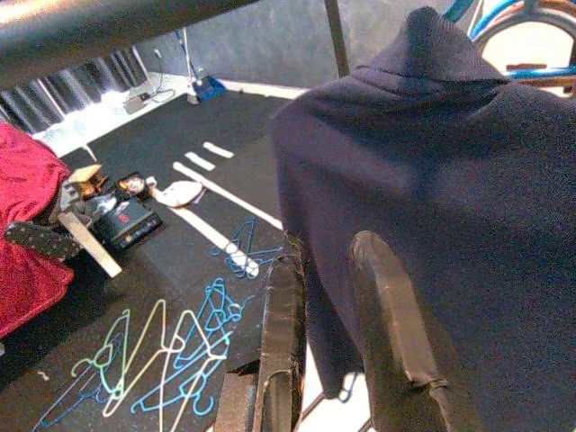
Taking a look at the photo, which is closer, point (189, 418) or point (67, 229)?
point (189, 418)

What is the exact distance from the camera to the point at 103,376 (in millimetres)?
1042

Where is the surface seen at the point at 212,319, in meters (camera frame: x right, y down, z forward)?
(-0.238, 0.299, 1.093)

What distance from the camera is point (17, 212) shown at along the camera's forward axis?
38.87 inches

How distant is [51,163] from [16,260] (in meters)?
0.415

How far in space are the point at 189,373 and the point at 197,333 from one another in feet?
0.399

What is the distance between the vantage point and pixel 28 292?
3.366 feet

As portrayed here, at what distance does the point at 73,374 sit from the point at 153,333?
246 mm

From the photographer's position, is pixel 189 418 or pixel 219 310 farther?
pixel 219 310

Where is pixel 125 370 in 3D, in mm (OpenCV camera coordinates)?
(-471, 428, 1039)

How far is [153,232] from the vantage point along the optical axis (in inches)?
59.88

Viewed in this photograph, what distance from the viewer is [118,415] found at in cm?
94.0

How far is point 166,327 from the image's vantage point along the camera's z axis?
111.9 cm

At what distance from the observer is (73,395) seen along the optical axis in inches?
40.18

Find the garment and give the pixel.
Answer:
[450, 181]

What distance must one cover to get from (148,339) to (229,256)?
1.183 feet

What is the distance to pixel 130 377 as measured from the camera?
3.332 feet
